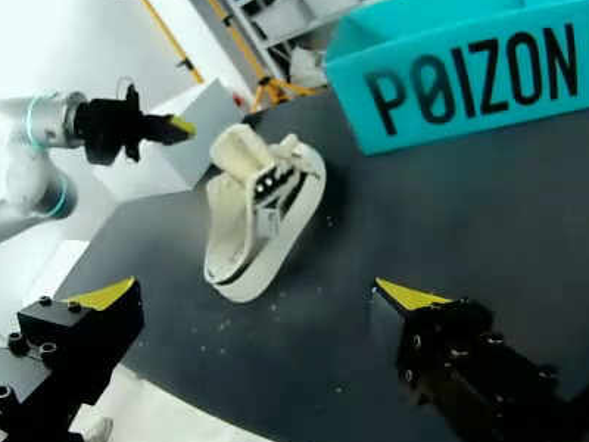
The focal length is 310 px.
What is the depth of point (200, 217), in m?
0.57
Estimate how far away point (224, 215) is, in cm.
40.3
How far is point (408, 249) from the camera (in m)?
0.29
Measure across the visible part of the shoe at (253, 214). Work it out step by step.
Physical span ≈ 13.0 cm
Edges: (210, 209), (308, 222)
Span in the image = √((308 - 210)² + (222 - 209)²) = 99 px
